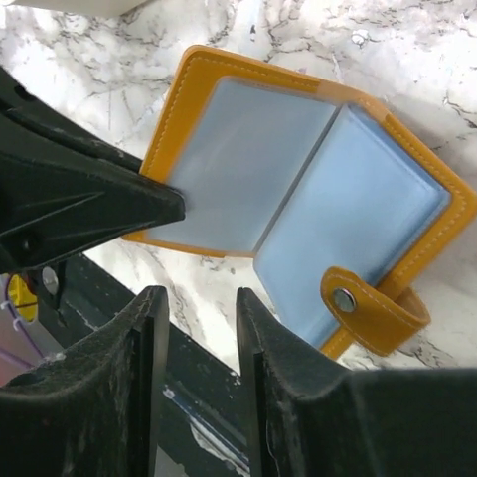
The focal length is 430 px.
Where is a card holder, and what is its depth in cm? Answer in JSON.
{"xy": [323, 196], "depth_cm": 18.6}
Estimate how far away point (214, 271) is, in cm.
28.9
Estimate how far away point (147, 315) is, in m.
0.112
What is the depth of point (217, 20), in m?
0.244
